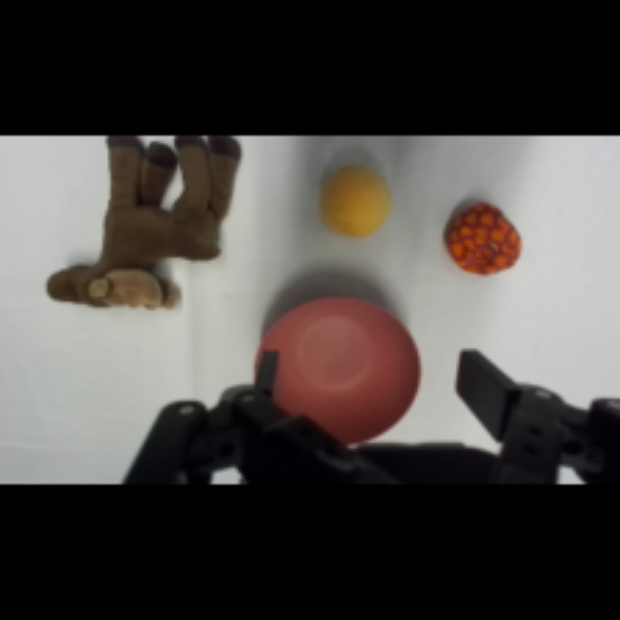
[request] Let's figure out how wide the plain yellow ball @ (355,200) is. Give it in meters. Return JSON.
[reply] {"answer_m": 0.064}
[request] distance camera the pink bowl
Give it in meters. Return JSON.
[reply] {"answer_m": 0.413}
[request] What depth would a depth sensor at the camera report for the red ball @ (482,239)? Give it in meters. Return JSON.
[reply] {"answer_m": 0.322}
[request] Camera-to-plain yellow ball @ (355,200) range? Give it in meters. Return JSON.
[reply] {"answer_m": 0.303}
